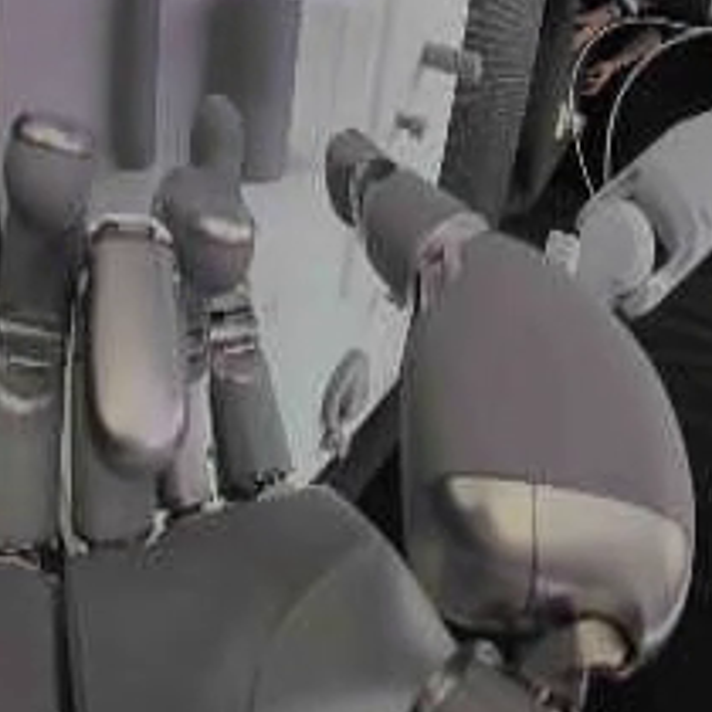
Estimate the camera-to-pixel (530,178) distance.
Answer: Roughly 1.480m.
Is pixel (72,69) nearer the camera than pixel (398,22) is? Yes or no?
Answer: Yes.
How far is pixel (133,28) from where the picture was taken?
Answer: Roughly 0.120m.
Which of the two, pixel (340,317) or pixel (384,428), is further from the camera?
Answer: Pixel (384,428).
